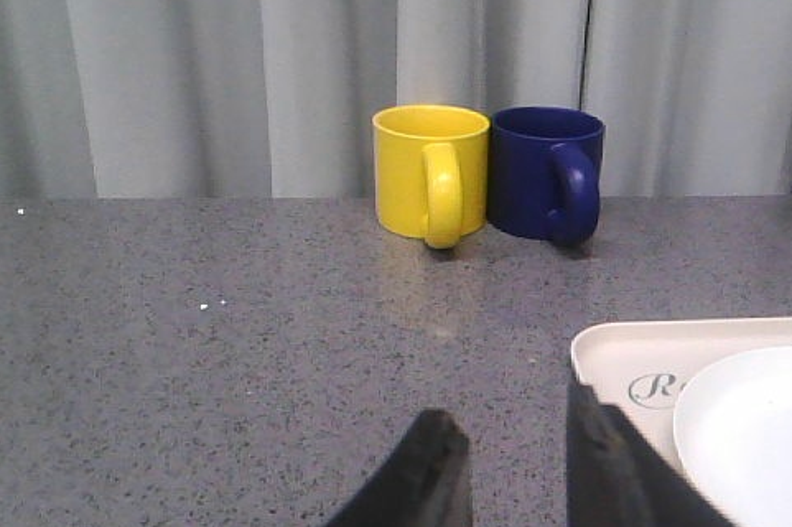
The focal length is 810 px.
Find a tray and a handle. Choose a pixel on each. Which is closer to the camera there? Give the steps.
Tray: pixel (636, 364), depth ≈ 47.2 cm
Handle: pixel (442, 163), depth ≈ 57.1 cm
Compare the depths: 47.2 < 57.1
Closer: tray
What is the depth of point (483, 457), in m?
0.393
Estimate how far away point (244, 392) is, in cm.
43.1
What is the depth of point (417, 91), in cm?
65.6
